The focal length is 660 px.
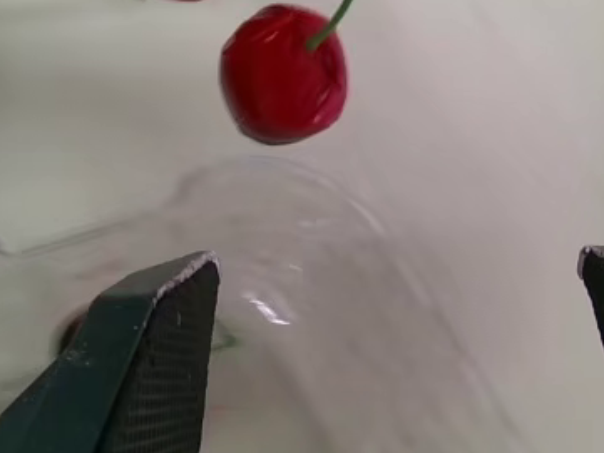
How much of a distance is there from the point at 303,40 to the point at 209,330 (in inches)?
2.70

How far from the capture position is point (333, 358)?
0.819 feet

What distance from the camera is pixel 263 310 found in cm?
25.6

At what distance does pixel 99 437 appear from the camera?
0.196 feet

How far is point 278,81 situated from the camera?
0.142 meters

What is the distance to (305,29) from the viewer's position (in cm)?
14.1

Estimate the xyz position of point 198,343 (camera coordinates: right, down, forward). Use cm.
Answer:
(-1.5, 1.7, 9.5)

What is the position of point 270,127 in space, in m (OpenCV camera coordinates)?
(-0.007, -0.022, 0.147)

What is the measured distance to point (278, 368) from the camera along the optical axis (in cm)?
24.5

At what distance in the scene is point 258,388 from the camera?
9.47 inches

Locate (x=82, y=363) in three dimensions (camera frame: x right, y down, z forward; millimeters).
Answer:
(-22, 14, 67)

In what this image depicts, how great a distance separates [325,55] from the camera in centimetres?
14.5

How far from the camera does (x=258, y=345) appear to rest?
0.249 m
